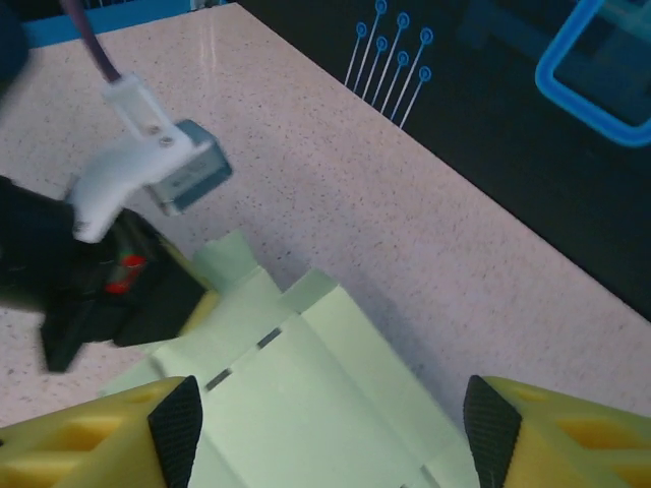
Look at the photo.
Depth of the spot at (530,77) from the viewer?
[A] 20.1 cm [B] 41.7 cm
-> [B] 41.7 cm
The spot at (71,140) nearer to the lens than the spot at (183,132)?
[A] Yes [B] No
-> [B] No
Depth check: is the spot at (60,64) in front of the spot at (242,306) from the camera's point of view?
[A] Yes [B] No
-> [B] No
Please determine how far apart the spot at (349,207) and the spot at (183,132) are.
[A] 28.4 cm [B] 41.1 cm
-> [A] 28.4 cm
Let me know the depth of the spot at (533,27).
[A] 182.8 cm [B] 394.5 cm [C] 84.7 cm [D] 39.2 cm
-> [D] 39.2 cm
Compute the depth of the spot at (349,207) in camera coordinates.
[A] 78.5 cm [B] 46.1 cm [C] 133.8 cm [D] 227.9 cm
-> [B] 46.1 cm
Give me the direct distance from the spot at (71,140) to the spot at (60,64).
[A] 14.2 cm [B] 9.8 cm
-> [A] 14.2 cm
